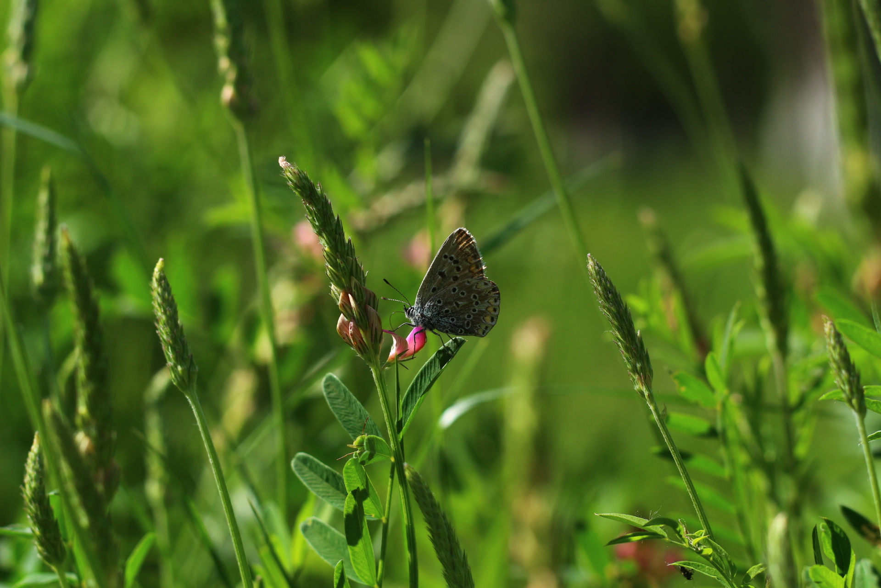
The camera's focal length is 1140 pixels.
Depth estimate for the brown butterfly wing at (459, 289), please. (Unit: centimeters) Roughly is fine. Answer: 20
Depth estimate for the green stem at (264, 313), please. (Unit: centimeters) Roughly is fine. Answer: 21
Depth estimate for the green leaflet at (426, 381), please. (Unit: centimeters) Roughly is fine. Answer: 17
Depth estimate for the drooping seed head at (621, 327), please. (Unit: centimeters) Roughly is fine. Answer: 16
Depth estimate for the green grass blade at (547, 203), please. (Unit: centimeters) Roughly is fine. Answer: 24
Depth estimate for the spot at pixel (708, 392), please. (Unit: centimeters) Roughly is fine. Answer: 19
